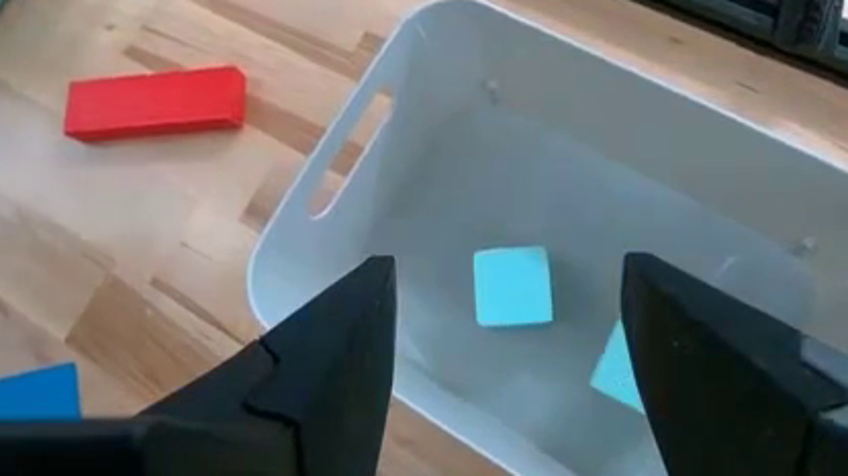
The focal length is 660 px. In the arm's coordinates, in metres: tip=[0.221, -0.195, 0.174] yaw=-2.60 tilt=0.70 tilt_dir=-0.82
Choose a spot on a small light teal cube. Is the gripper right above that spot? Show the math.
Small light teal cube: at (511, 268)
Going straight down, the gripper lands at: (554, 348)
Gap right in the picture ≈ -0.014 m
Gap up in the picture ≈ 0.028 m
Picture right, in the arm's axes = (cos(yaw), sin(yaw)) = (cos(-2.60), sin(-2.60)) = (-0.857, -0.516)
Picture up, in the arm's axes = (-sin(yaw), cos(yaw)) = (0.516, -0.857)
Move = gap right × picture right + gap up × picture up = -0.014 × (-0.857, -0.516) + 0.028 × (0.516, -0.857) = (0.026, -0.017) m
New position = tip + move = (0.221, -0.195) + (0.026, -0.017) = (0.247, -0.212) m
Length of the move = √(0.026² + (-0.017)²) = 0.031 m
Lined up (within 0.02 m)? 0.031 ≥ 0.02, so no
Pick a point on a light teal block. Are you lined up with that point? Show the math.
Light teal block: at (611, 378)
Going straight down, the gripper lands at: (554, 348)
Gap right in the picture ≈ 0.024 m
Gap up in the picture ≈ -0.012 m
Picture right, in the arm's axes = (cos(yaw), sin(yaw)) = (cos(-2.60), sin(-2.60)) = (-0.857, -0.516)
Picture up, in the arm's axes = (-sin(yaw), cos(yaw)) = (0.516, -0.857)
Move = gap right × picture right + gap up × picture up = 0.024 × (-0.857, -0.516) + (-0.012) × (0.516, -0.857) = (-0.027, -0.002) m
New position = tip + move = (0.221, -0.195) + (-0.027, -0.002) = (0.194, -0.197) m
Length of the move = √((-0.027)² + (-0.002)²) = 0.027 m
Lined up (within 0.02 m)? 0.027 ≥ 0.02, so no
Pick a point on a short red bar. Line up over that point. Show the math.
Short red bar: at (176, 103)
Going straight down, the gripper lands at: (554, 348)
Gap right in the picture ≈ -0.180 m
Gap up in the picture ≈ 0.116 m
Picture right, in the arm's axes = (cos(yaw), sin(yaw)) = (cos(-2.60), sin(-2.60)) = (-0.857, -0.516)
Picture up, in the arm's axes = (-sin(yaw), cos(yaw)) = (0.516, -0.857)
Move = gap right × picture right + gap up × picture up = -0.180 × (-0.857, -0.516) + 0.116 × (0.516, -0.857) = (0.214, -0.007) m
New position = tip + move = (0.221, -0.195) + (0.214, -0.007) = (0.435, -0.202) m
Length of the move = √(0.214² + (-0.007)²) = 0.214 m
Already lined up (within 0.02 m)? 0.214 ≥ 0.02, so no
